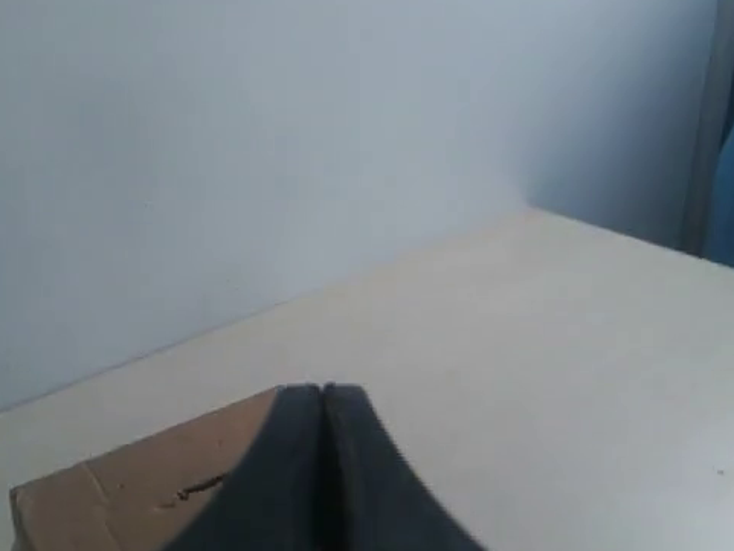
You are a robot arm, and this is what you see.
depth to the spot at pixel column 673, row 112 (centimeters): 146
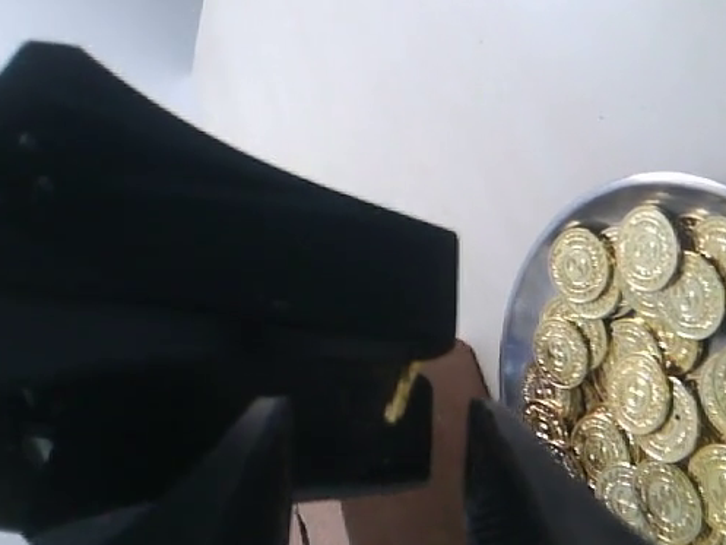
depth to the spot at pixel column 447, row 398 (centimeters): 41
